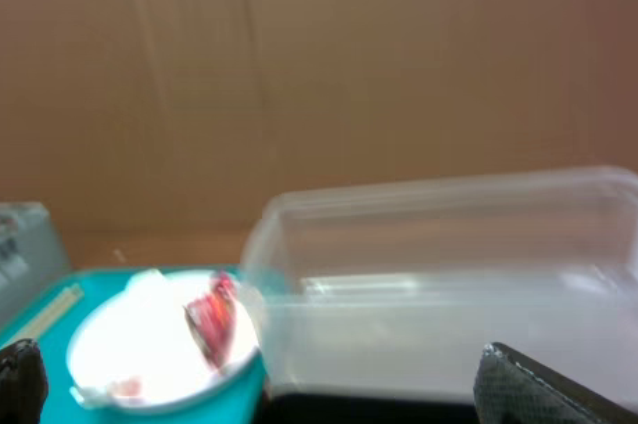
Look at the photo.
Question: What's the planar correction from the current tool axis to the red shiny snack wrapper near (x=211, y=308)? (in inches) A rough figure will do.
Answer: You'd move 2 in left and 8 in down.

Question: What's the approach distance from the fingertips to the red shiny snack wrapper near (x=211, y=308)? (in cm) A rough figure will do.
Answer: Something like 29 cm.

